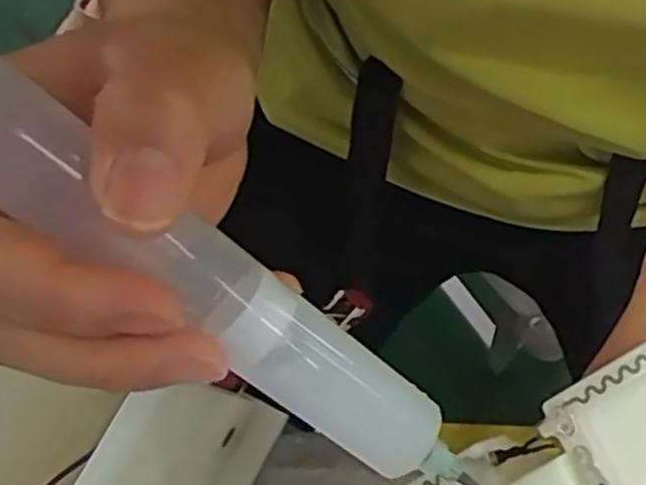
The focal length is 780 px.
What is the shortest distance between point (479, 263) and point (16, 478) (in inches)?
12.84

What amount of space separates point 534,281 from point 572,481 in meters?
0.348

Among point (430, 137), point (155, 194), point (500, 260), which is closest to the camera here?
point (155, 194)

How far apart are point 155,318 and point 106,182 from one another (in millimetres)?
30

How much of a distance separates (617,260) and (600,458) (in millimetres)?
238

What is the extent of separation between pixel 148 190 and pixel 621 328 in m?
0.167

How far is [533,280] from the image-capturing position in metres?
0.546

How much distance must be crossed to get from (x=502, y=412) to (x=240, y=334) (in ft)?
3.037

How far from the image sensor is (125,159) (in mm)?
167

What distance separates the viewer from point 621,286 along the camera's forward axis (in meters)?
0.429

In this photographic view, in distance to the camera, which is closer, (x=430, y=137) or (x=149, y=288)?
(x=149, y=288)

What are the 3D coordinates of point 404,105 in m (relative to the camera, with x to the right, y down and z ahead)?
(0.044, -0.071, 0.402)

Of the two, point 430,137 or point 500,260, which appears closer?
point 430,137

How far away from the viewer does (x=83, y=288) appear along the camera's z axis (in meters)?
0.169

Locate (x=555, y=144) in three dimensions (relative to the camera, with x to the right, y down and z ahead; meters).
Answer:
(0.123, -0.051, 0.392)

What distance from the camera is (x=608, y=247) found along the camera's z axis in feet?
1.378

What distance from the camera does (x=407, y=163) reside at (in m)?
0.428

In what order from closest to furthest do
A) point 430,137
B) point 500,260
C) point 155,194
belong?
point 155,194, point 430,137, point 500,260

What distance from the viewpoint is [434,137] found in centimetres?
41.3

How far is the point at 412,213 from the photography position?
503 mm

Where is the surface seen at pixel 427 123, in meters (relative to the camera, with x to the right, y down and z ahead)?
(0.057, -0.063, 0.408)

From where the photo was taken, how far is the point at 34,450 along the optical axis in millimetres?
314
